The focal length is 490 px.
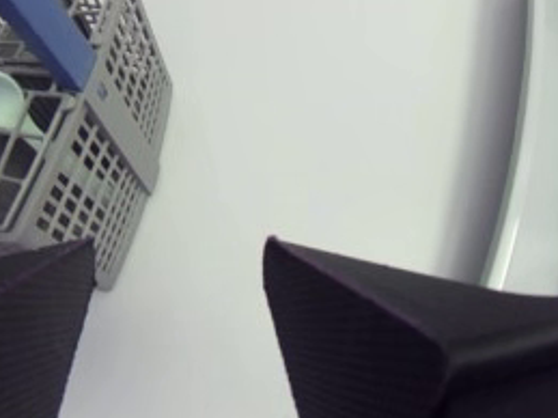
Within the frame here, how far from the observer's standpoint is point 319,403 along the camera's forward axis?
0.098 m

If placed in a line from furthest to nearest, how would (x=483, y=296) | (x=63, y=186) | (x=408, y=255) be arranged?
(x=408, y=255)
(x=63, y=186)
(x=483, y=296)

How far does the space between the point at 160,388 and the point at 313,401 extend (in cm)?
17.5

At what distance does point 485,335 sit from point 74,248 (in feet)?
0.275

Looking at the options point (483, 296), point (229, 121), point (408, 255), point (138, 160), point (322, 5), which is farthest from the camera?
point (322, 5)

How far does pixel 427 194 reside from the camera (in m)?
0.284

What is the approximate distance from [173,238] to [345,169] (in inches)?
4.29

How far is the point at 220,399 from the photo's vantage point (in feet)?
0.817

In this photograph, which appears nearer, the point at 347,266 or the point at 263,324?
the point at 347,266

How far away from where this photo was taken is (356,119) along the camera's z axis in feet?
0.992

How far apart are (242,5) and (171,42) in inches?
2.37

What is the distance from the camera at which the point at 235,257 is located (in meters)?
0.275

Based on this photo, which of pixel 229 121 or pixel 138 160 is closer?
pixel 138 160

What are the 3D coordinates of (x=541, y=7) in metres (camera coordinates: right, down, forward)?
(0.174, -0.116, 0.261)

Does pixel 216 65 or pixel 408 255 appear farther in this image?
pixel 216 65

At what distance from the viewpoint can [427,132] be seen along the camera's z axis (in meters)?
0.297

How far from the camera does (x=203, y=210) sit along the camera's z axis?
0.937ft

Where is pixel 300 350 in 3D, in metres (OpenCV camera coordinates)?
(0.006, 0.031, 0.106)

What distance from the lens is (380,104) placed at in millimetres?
305

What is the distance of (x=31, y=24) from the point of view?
138 millimetres

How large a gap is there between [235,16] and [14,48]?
18.6 centimetres

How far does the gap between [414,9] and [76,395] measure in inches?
13.37

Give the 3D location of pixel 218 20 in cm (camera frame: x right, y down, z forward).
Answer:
(-4.1, -13.6, 33.4)
